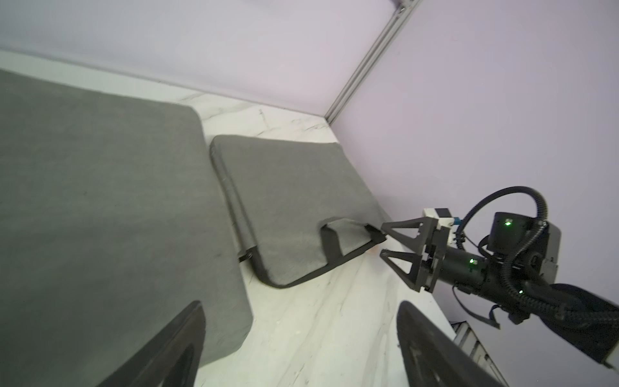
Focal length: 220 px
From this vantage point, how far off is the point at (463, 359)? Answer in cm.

About 6.5 centimeters from the camera.

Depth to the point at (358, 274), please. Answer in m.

It's about 0.474 meters away.

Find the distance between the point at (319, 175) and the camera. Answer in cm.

53.4 centimeters from the camera.

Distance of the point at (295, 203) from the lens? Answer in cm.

The point at (295, 203) sits about 43.8 centimeters away.

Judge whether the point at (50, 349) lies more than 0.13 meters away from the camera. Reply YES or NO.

YES

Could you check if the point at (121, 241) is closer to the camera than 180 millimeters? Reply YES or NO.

NO

